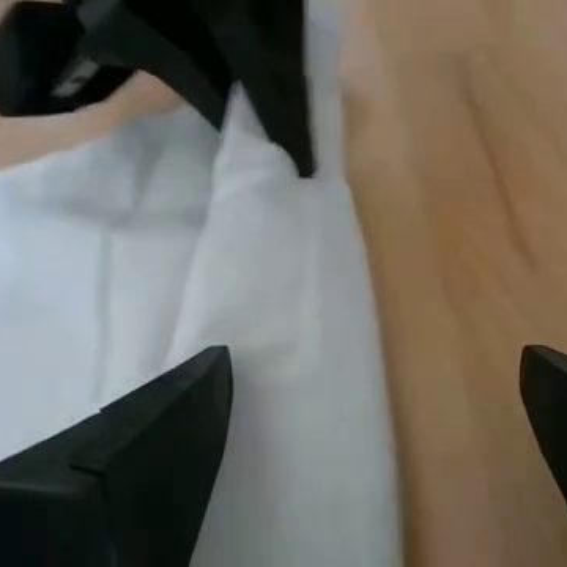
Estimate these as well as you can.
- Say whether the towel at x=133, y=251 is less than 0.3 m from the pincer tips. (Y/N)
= Y
